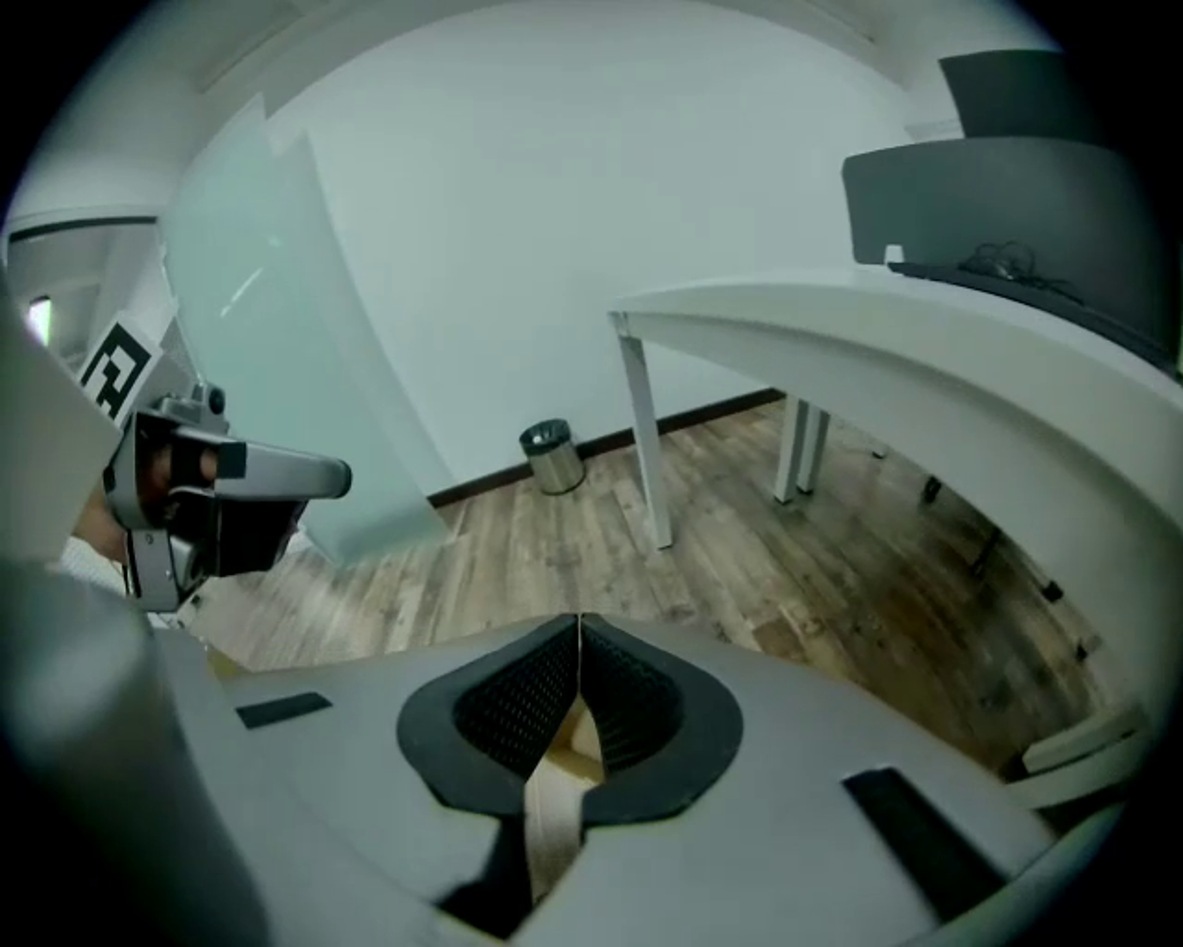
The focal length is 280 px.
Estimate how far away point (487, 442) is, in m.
1.393
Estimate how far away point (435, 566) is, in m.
1.131
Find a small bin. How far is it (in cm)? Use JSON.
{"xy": [557, 465], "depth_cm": 124.3}
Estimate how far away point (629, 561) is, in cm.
91.2
